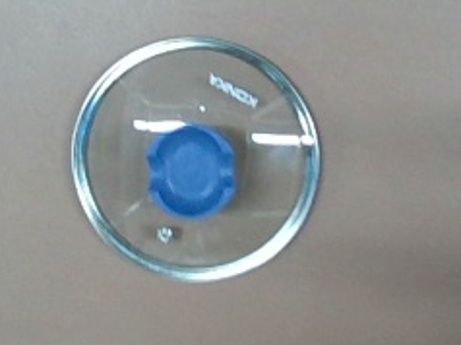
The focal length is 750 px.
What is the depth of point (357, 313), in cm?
55.6
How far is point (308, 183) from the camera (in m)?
0.534
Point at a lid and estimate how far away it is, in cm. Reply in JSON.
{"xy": [196, 140], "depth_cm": 47.6}
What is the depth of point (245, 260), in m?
0.545
